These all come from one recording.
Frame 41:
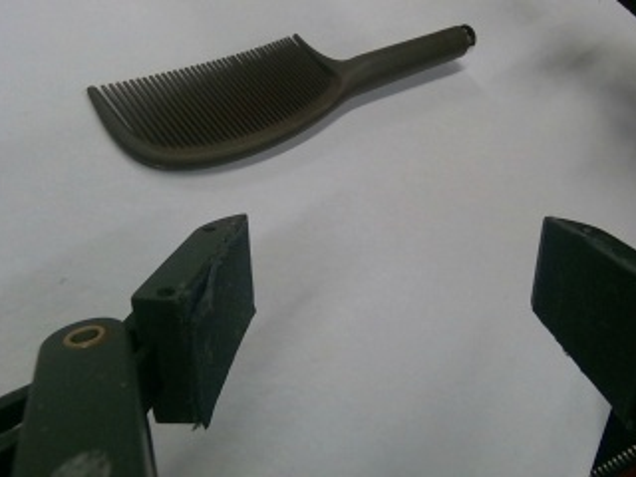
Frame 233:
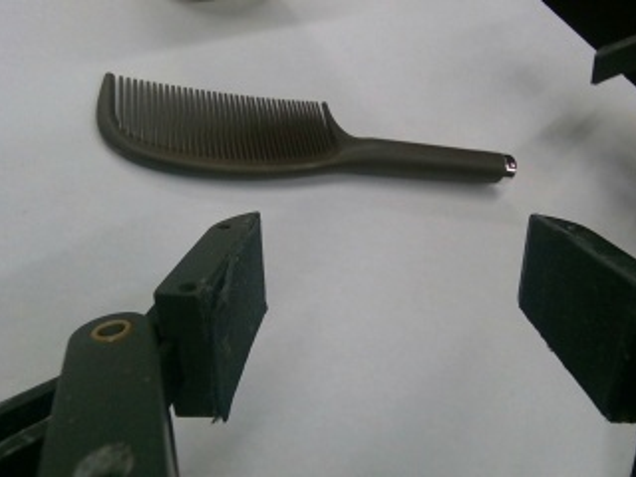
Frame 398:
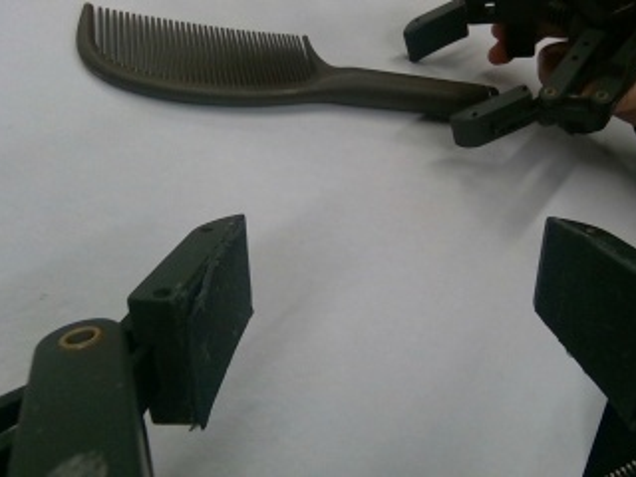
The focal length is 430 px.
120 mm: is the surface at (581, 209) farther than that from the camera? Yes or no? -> yes
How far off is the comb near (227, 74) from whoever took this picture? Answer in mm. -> 207
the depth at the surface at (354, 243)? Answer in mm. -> 188
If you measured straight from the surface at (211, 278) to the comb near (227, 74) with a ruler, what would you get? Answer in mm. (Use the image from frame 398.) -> 156
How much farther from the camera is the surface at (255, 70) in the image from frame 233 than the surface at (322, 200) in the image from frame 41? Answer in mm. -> 47
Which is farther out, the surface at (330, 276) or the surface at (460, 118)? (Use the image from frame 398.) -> surface at (460, 118)
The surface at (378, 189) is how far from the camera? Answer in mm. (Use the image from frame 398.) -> 208
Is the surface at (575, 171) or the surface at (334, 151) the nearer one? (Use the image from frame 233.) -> surface at (334, 151)
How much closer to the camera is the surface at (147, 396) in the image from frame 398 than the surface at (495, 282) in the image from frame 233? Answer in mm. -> 154
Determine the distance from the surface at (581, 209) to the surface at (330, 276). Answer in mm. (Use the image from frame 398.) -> 188
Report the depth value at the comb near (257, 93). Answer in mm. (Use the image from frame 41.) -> 198
